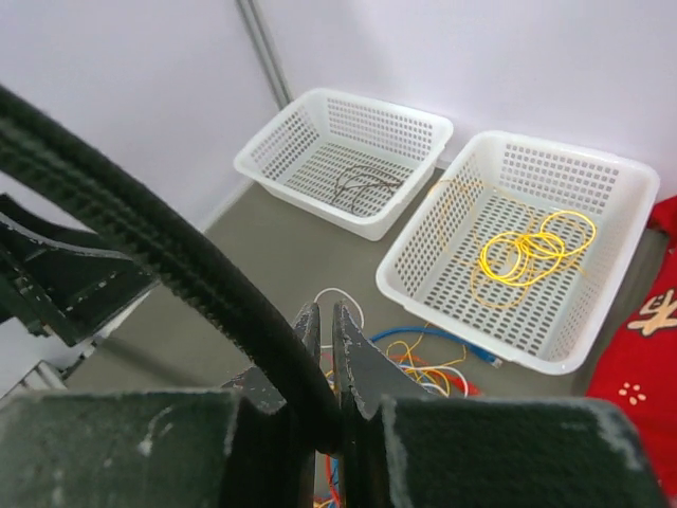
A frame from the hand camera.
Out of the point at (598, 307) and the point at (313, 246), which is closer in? The point at (598, 307) is in front.
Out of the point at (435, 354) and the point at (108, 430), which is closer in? The point at (108, 430) is in front.
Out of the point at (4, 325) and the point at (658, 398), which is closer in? The point at (658, 398) is in front.
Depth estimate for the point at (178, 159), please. I'd estimate 82.0 cm.
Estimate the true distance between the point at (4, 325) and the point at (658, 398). Roughly 92.7 cm.
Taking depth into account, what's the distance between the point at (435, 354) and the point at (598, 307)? They're about 21.4 cm apart.
